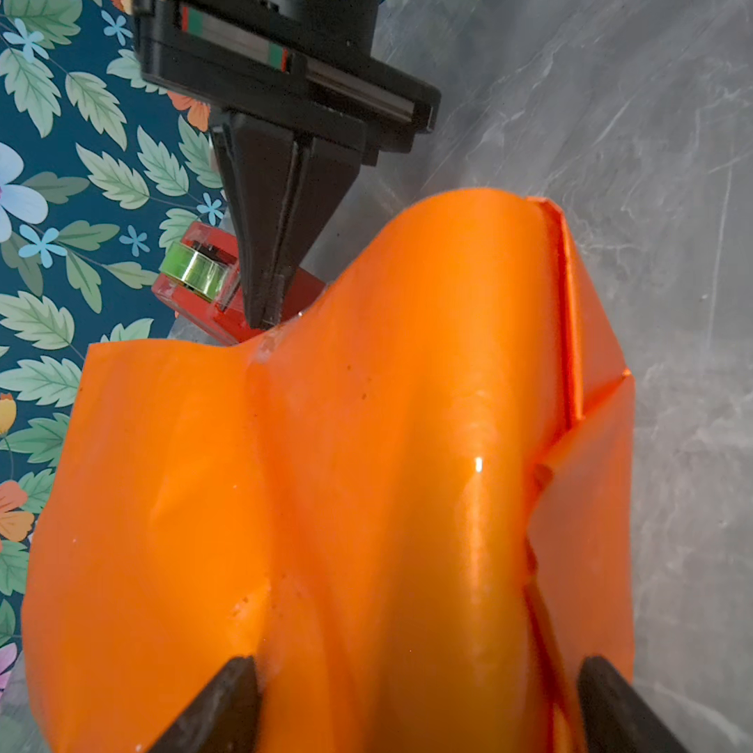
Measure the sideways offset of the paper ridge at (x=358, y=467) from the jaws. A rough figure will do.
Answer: Left by 0.01 m.
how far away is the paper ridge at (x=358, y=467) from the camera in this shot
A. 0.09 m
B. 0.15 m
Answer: A
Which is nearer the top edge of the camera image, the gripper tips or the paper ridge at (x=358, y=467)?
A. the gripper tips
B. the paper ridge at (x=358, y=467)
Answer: B
